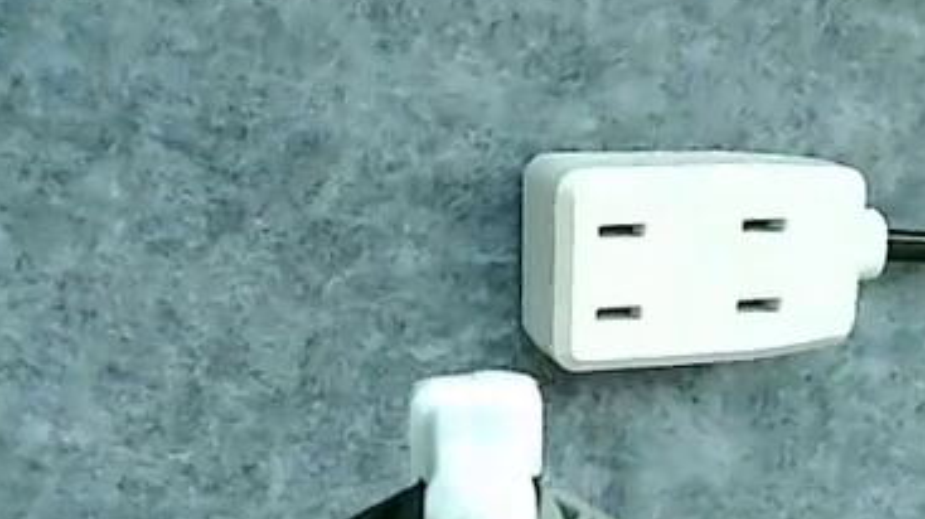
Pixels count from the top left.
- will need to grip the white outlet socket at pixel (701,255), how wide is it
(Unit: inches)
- approx. 1.3in
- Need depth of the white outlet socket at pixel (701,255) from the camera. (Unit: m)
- approx. 0.173m
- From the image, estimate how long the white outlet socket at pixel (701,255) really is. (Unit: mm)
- approx. 60mm
